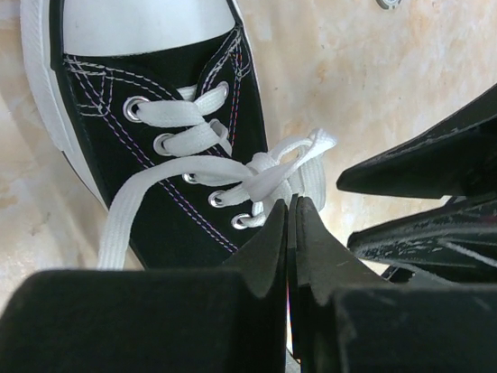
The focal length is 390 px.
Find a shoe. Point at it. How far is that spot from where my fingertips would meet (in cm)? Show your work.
Where the fingertips would meet: at (295, 207), depth: about 14.9 cm
Shoe: at (138, 59), depth: about 13.0 cm
Forward = object depth - fingertip depth = 13.0 - 14.9 = -1.9 cm
Right of the fingertips: about -5.3 cm
Down from the fingertips: about -5.2 cm
Straight-line distance = sqrt(forward^2 + right^2 + down^2) = sqrt((-1.9)^2 + (-5.3)^2 + (-5.2)^2) = 7.7 cm
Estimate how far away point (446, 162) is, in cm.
18.2
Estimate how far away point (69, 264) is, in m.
0.165
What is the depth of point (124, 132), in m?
0.136
